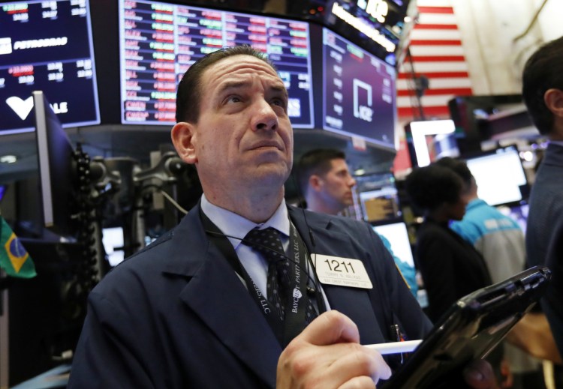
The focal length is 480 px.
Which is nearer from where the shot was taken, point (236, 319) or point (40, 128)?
point (236, 319)

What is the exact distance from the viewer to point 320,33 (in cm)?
299

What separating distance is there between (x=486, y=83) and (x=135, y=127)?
704cm

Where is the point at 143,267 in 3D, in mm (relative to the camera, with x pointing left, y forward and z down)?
(319, 1109, 169)

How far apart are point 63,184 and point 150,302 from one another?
0.90 m

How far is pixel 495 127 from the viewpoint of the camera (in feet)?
16.7

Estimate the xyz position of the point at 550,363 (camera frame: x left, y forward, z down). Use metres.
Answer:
(-1.80, 3.20, 1.14)

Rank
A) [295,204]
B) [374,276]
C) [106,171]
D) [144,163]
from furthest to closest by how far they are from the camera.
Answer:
[295,204], [144,163], [106,171], [374,276]

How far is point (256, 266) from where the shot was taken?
1.19 meters

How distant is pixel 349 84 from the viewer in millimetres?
3223

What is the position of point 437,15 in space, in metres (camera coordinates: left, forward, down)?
(-2.35, 7.21, -2.70)

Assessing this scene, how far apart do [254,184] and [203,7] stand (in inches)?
69.1

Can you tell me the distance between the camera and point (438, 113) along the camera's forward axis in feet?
22.7

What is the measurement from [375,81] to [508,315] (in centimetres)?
295

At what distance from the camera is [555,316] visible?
4.98 ft

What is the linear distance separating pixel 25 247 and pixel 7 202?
1.03 ft

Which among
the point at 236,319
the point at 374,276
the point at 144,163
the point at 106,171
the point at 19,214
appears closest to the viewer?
the point at 236,319

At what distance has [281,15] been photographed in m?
2.85

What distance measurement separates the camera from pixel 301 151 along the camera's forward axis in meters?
3.33

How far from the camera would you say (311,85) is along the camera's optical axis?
2.95 m

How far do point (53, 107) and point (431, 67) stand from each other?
5.97 m

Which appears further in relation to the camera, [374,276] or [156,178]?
[156,178]
